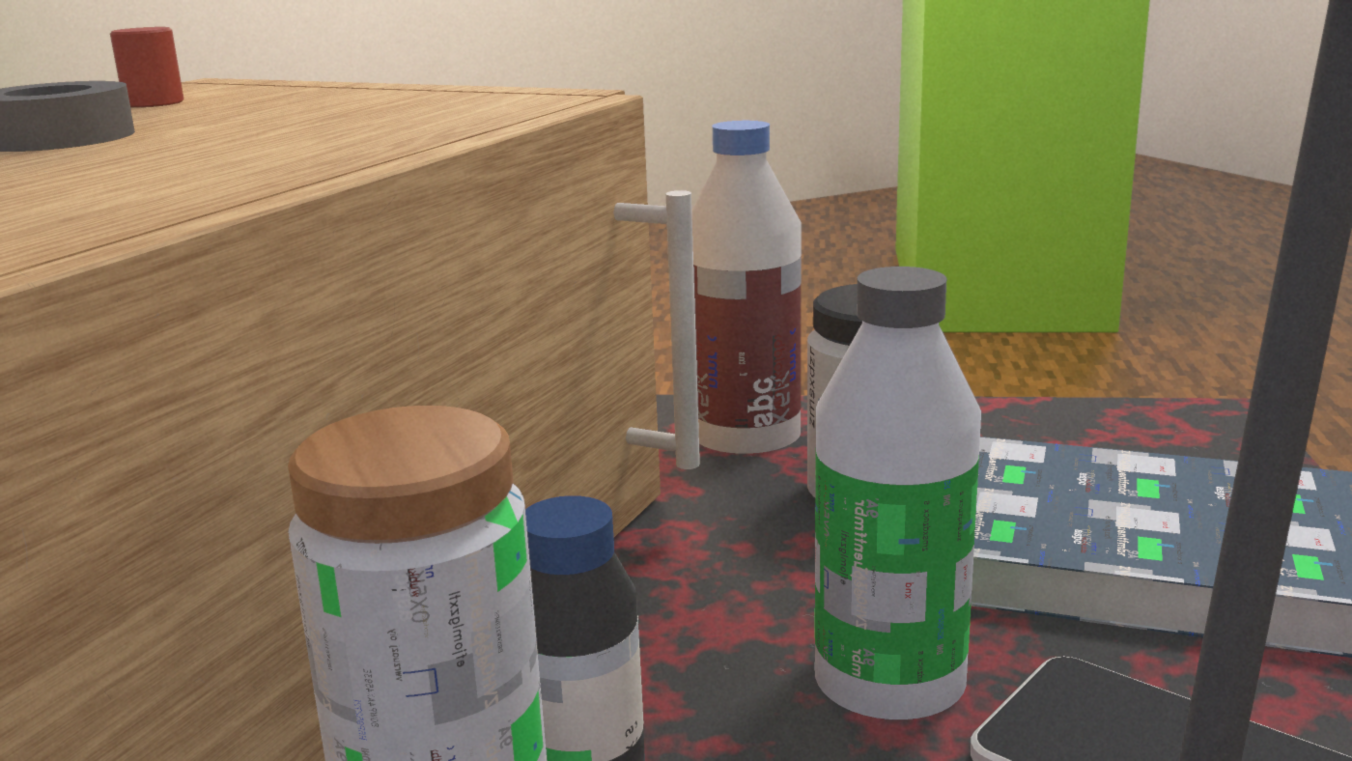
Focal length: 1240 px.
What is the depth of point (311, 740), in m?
0.405
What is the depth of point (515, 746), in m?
0.329
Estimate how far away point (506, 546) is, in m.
0.312
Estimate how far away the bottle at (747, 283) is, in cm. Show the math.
Real size ≈ 17.7 cm
Edges: (743, 120), (753, 452)
Size in the image = √((753 - 743)² + (452 - 120)²) = 332 px
Depth = focal length × real size / size in the image = 1240 × 17.7 / 332 = 66.1 cm
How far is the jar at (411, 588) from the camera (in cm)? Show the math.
Real size ≈ 5.7 cm
Edges: (299, 598), (530, 578)
Size in the image = √((530 - 299)² + (598 - 578)²) = 232 px
Depth = focal length × real size / size in the image = 1240 × 5.7 / 232 = 30.5 cm
